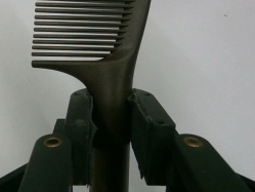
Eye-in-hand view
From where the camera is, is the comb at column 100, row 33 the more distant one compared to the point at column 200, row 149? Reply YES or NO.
YES
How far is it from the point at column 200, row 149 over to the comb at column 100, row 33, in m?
around 0.059 metres
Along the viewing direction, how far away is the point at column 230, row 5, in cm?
around 25.4 centimetres
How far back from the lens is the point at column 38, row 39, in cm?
around 9.1 centimetres
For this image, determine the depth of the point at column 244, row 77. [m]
around 0.223 metres
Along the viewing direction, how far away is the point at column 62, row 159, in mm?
around 60 millimetres
